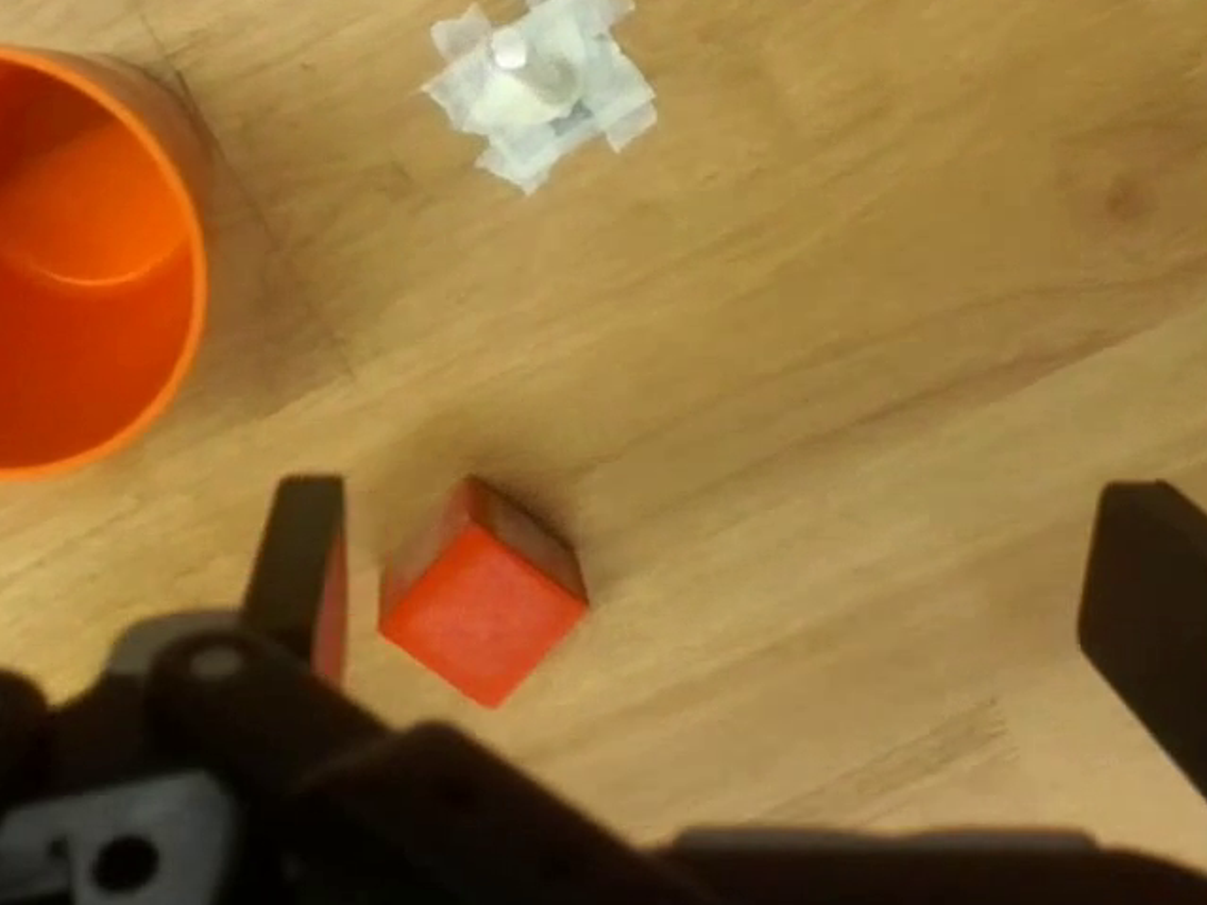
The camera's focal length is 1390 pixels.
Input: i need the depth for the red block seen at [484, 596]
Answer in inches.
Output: Around 12.7 in
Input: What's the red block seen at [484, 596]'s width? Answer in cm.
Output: Around 4.1 cm
